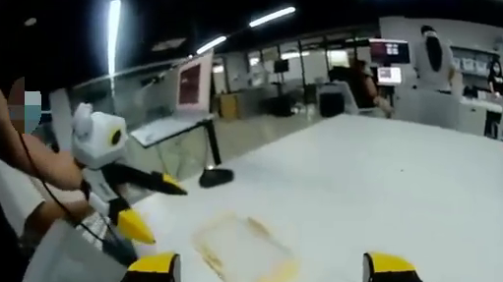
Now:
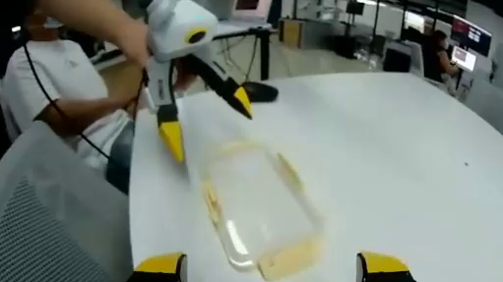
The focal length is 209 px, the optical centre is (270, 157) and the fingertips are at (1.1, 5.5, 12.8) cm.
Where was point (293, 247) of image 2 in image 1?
[278, 272]
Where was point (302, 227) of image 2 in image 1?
[280, 258]
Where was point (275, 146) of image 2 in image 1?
[244, 213]
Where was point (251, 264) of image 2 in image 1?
out of view
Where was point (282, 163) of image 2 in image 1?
[252, 223]
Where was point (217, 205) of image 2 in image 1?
[218, 260]
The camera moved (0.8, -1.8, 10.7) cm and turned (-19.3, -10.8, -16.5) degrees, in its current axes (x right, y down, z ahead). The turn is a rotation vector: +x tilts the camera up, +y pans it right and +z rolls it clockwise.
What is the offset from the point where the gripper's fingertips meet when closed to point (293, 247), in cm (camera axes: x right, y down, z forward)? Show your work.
In image 1: (278, 272)
Lens distortion: too large to triangulate
Estimated depth ≈ 19.9 cm
Right of the camera ≈ 2.4 cm
Down from the camera ≈ 9.3 cm
Offset = (right, down, depth) - fingertips = (2.4, 9.3, 19.9) - (1.1, 5.5, 12.8) = (1.3, 3.8, 7.1) cm
Between the fingers? no
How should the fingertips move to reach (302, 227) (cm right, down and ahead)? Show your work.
In image 1: (280, 258)
Lens distortion: too large to triangulate
Estimated depth ≈ 21.9 cm
Right of the camera ≈ 3.6 cm
Down from the camera ≈ 7.7 cm
Offset = (right, down, depth) - fingertips = (3.6, 7.7, 21.9) - (1.1, 5.5, 12.8) = (2.5, 2.2, 9.1) cm
Between the fingers? no
